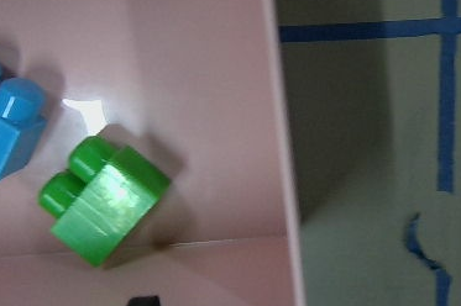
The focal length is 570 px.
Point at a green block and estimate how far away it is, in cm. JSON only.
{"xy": [108, 189], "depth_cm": 34.5}
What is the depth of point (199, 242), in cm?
37.9
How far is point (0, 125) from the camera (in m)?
0.339
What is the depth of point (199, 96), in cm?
36.1
